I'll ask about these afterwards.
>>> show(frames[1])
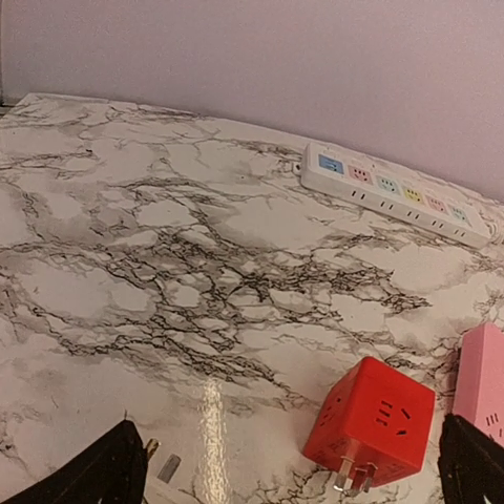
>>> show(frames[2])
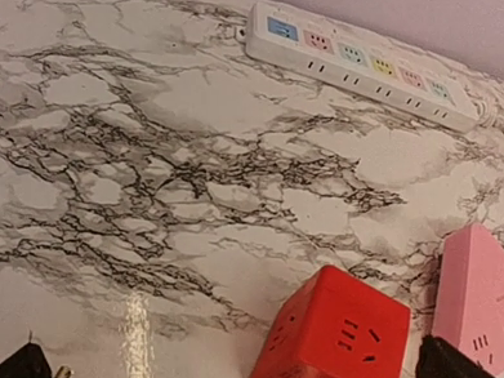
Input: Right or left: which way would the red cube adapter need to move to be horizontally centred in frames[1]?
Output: left
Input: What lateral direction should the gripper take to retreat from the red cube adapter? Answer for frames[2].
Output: left
